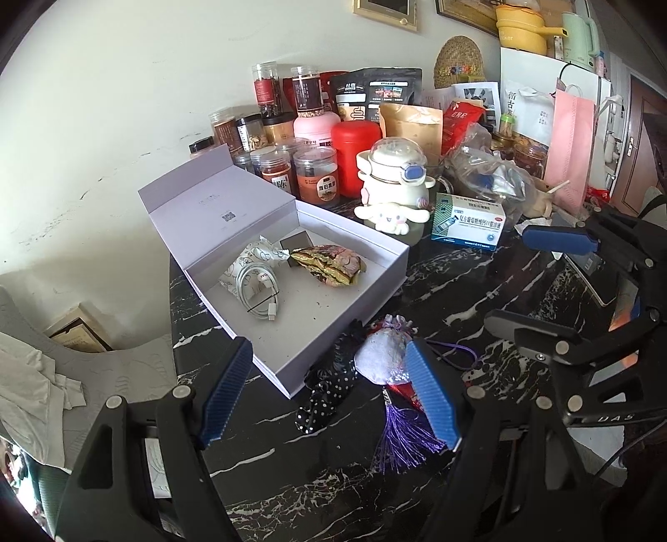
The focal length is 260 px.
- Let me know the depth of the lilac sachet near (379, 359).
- ~23.1 cm
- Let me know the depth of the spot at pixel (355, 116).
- ~51.3 cm
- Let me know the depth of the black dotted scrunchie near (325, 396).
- ~22.5 cm
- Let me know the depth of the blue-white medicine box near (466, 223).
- ~36.7 cm
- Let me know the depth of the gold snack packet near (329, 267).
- ~32.8 cm
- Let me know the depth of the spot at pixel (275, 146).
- ~51.5 cm
